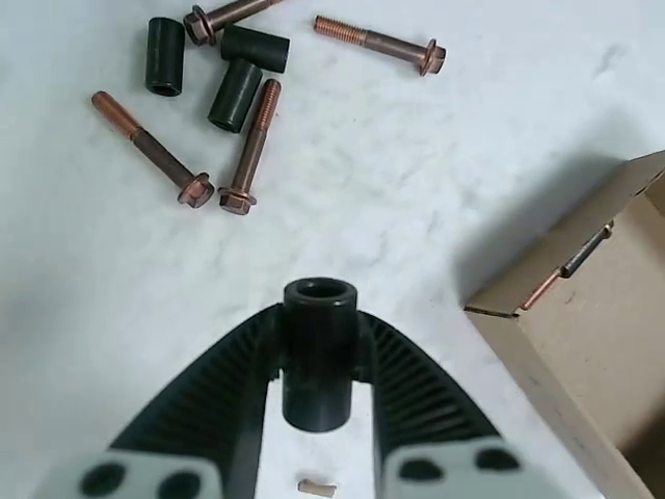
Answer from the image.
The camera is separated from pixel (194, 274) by 23.5 centimeters.
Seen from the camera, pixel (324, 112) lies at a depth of 24.6 centimeters.
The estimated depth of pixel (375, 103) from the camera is 25.0 centimeters.
